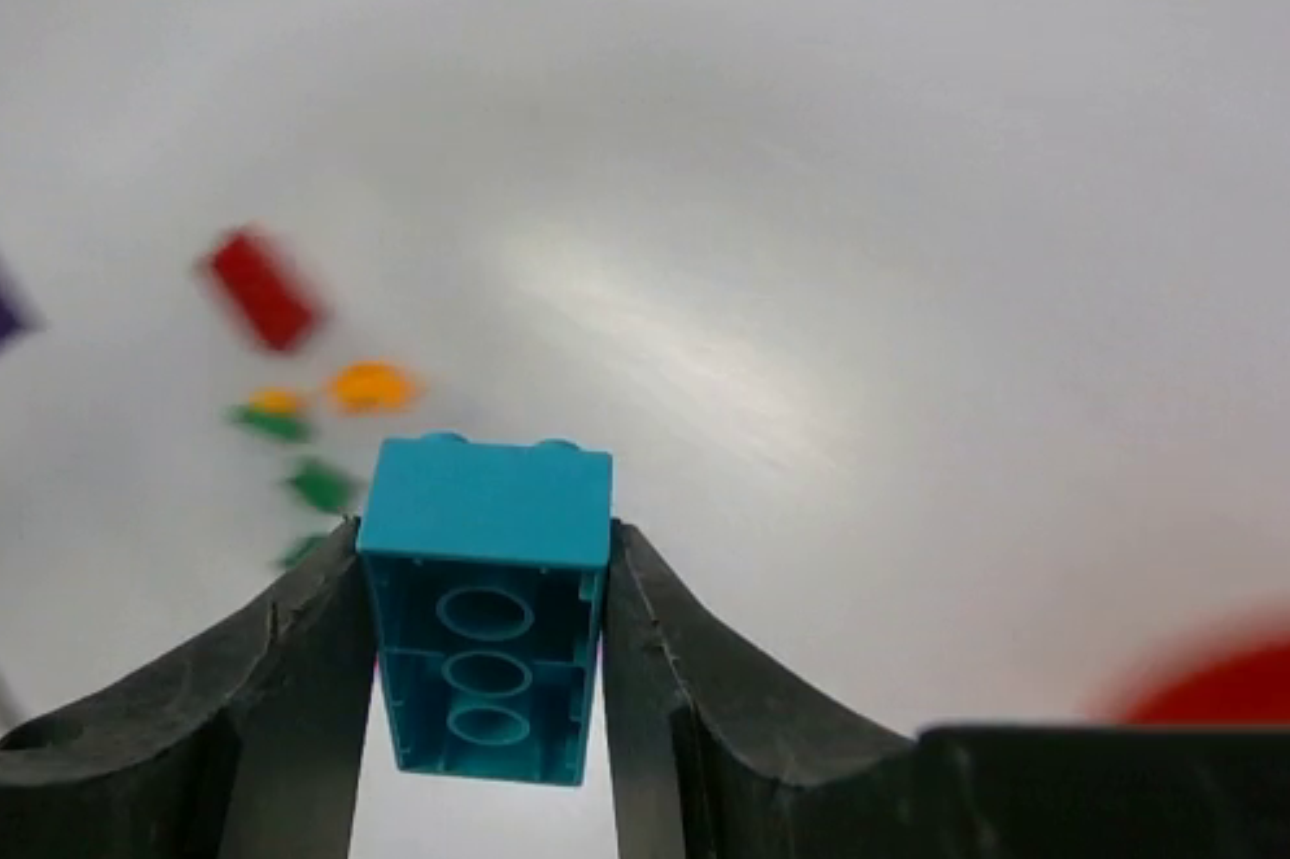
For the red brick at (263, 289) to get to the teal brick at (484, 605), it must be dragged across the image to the right.
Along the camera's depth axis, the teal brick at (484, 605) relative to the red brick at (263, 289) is closer.
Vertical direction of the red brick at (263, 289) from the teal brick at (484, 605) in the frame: up
